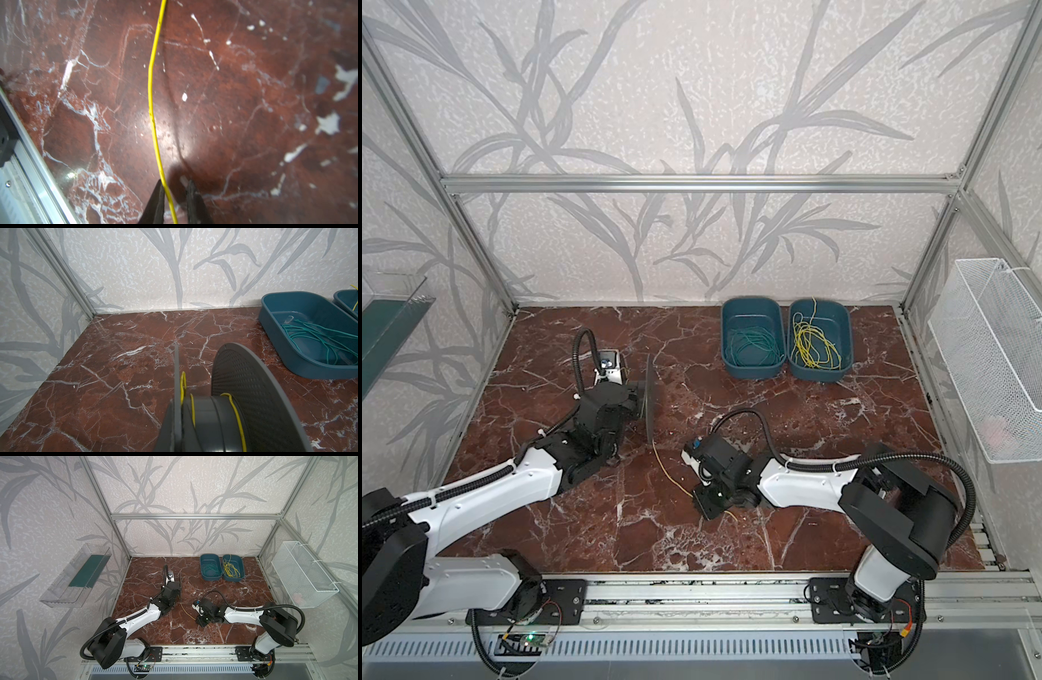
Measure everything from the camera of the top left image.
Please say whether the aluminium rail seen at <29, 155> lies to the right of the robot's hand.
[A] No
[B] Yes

[A] No

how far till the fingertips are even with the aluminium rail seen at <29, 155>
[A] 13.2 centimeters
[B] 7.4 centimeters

[B] 7.4 centimeters

